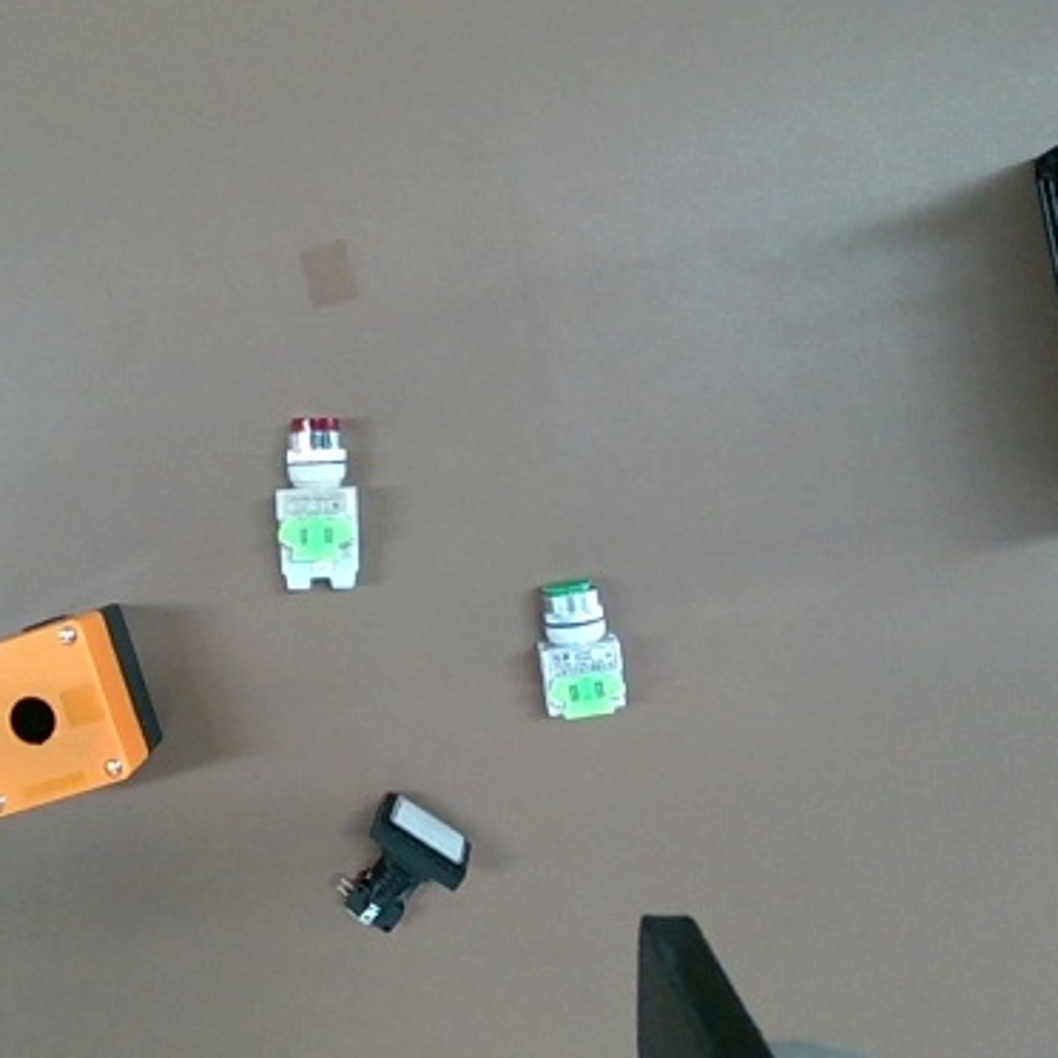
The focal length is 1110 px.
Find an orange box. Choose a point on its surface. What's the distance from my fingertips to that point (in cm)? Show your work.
Where the fingertips would meet: at (320, 946), depth ≈ 16.4 cm
Orange box: at (49, 703), depth ≈ 49.8 cm
Forward = object depth − fingertip depth = 49.8 − 16.4 = 33.4 cm
Right of the fingertips ≈ -14.4 cm
Down from the fingertips ≈ 1.6 cm
Total distance = √(forward² + right² + down²) = √(33.4² + (-14.4)² + 1.6²) = 36.4 cm
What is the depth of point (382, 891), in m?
0.54
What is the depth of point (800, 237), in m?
0.53
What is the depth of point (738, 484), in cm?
53.9
